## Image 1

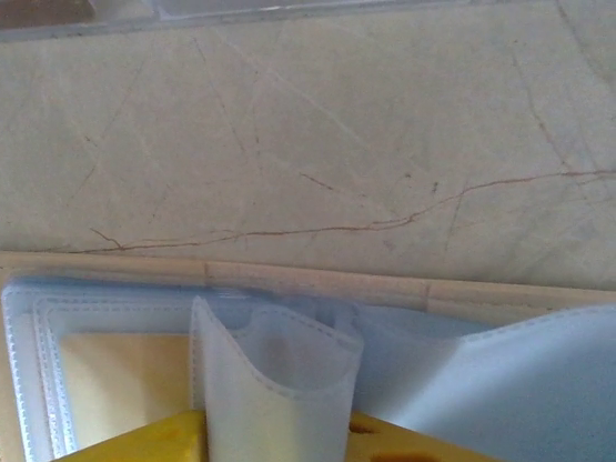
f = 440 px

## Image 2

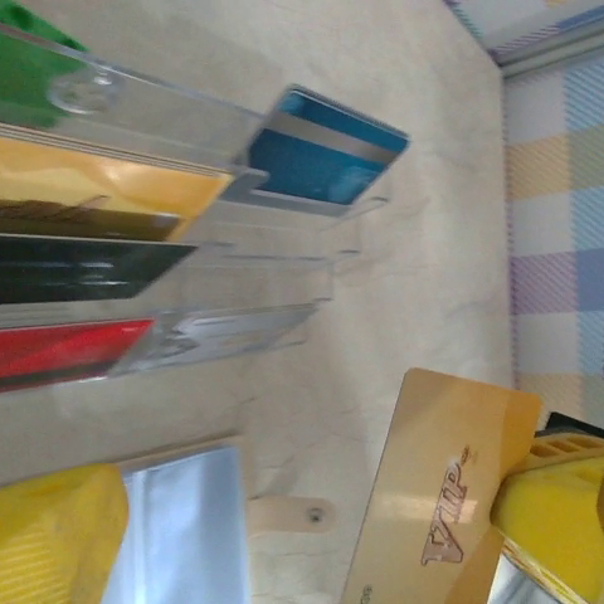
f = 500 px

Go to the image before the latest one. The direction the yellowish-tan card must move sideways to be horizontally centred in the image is right.
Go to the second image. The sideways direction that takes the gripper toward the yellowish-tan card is right.
